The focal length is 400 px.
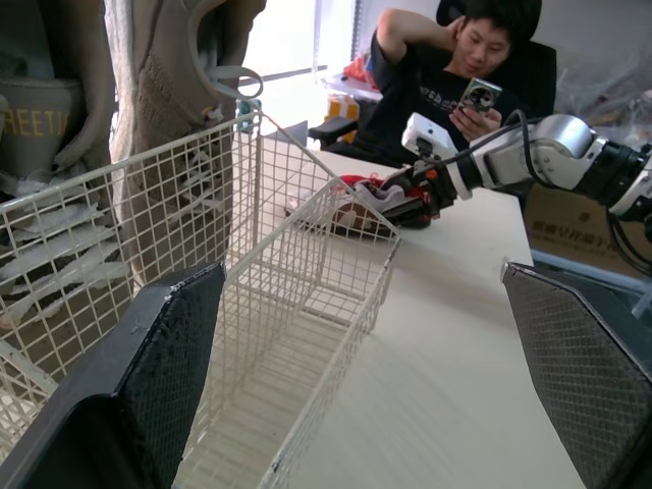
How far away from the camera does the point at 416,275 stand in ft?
1.579

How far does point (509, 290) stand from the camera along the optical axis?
97 mm

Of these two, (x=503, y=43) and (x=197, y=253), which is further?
(x=503, y=43)

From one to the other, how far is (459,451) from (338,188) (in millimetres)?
224

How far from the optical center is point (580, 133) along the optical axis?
15.50 inches

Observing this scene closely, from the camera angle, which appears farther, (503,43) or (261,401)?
(503,43)

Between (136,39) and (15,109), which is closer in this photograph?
(15,109)

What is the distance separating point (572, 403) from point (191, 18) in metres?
0.253

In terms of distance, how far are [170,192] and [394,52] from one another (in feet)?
3.144

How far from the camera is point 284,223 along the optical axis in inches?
9.91

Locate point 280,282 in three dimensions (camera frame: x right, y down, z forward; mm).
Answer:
(-50, 41, 415)

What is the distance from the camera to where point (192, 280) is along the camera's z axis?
8.1 centimetres

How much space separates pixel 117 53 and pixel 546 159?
39.2 centimetres

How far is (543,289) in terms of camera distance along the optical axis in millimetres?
83

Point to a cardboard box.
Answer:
(550, 219)

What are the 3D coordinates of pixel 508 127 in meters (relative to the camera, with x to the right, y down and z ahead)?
(0.200, -0.128, 0.443)

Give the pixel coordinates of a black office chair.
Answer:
(536, 82)

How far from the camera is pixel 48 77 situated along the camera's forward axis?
181mm

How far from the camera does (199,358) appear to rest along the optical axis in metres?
0.080
